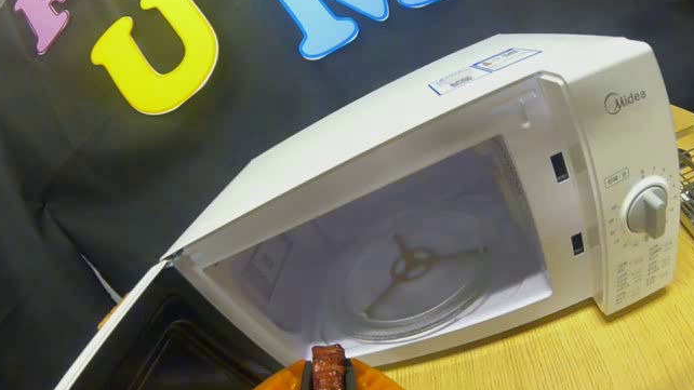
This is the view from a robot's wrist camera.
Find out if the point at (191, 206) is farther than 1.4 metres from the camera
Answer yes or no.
No.
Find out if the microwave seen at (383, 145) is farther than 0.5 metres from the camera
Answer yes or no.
No.
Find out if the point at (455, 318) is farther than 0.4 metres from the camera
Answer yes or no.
No.
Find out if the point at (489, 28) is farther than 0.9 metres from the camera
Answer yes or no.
No.
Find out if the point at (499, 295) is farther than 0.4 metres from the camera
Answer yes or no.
No.
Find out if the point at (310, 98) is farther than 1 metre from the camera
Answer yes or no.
No.
